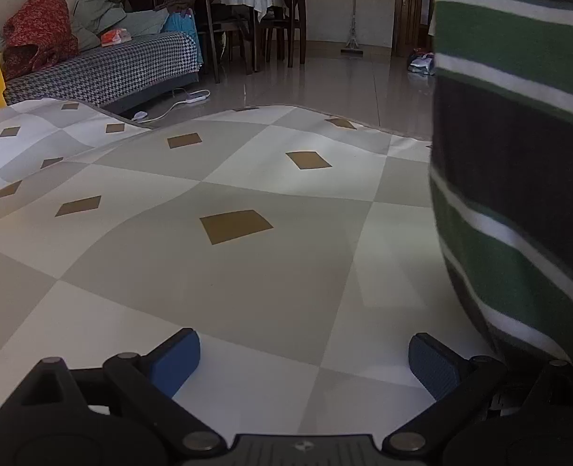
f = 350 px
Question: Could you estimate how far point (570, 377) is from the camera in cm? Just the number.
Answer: 6.5

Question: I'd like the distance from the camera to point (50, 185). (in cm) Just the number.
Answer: 35.4

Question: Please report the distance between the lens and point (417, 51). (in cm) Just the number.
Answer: 293.0

